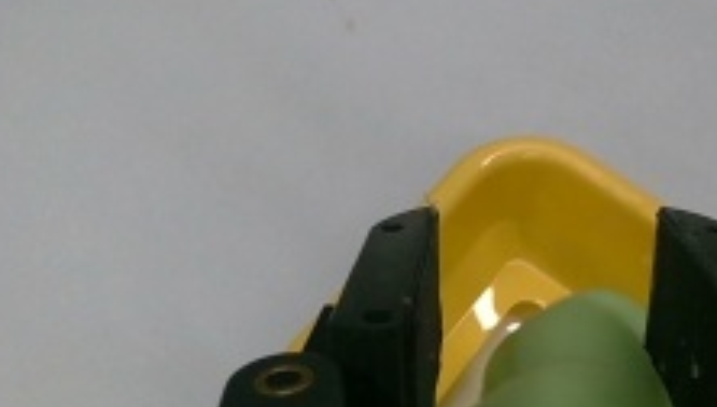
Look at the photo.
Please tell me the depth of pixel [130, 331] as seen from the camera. approximately 17.2 centimetres
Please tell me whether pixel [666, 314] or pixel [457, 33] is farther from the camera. pixel [457, 33]
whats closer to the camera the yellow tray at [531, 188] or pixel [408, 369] pixel [408, 369]
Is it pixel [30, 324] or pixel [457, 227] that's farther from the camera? pixel [30, 324]
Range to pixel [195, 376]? approximately 16.6 centimetres
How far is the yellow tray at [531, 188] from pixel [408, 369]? approximately 8.6 centimetres
